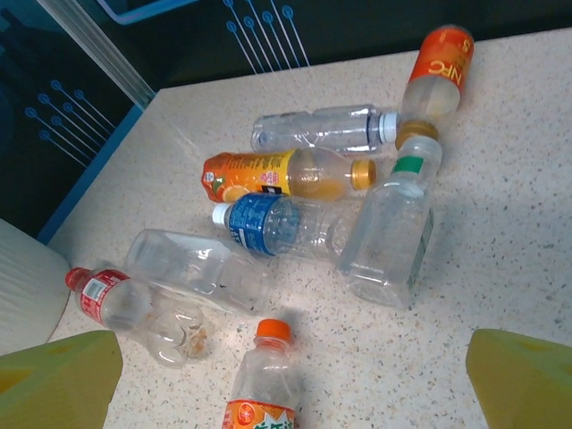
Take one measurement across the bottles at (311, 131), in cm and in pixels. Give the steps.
Actual size ≈ 17.8 cm
Edge pixels: (251, 134), (396, 128)
Size in pixels = √((396 − 251)² + (134 − 128)²) = 145 px
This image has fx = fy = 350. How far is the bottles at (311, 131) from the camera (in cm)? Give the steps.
Distance = focal length × actual size ÷ size in pixels = 350 × 17.8 ÷ 145 = 43.0 cm
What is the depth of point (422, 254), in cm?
29.1
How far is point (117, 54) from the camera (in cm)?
72.6
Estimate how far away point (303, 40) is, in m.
0.55
